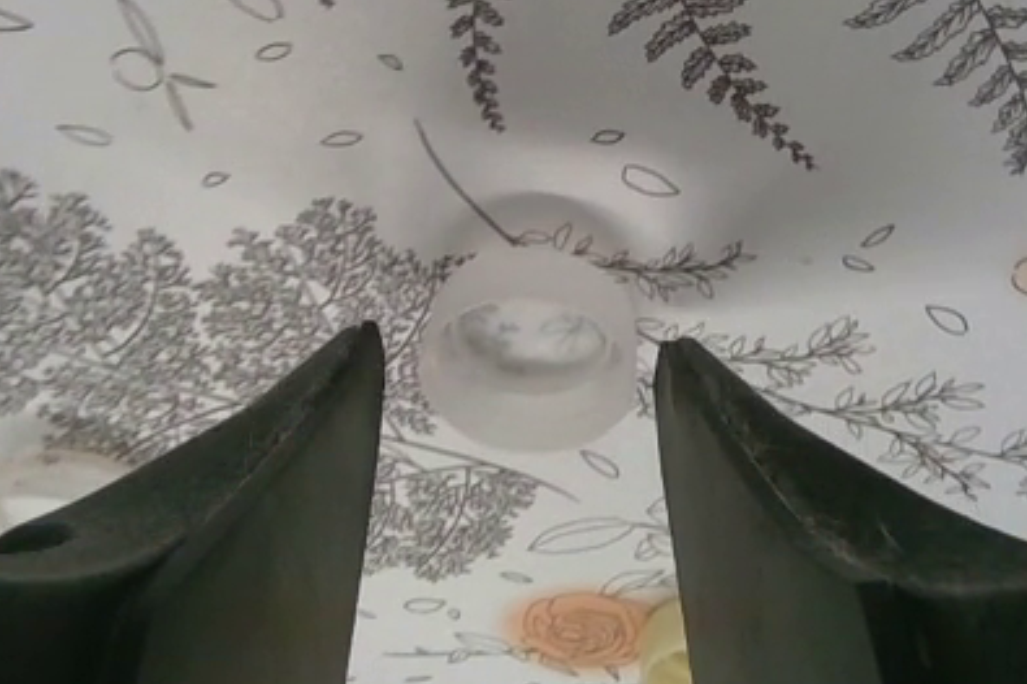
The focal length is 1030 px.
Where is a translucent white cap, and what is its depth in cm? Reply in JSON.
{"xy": [531, 328], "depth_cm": 16.2}
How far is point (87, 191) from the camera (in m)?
0.154
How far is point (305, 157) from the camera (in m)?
0.147
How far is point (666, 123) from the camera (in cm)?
13.9
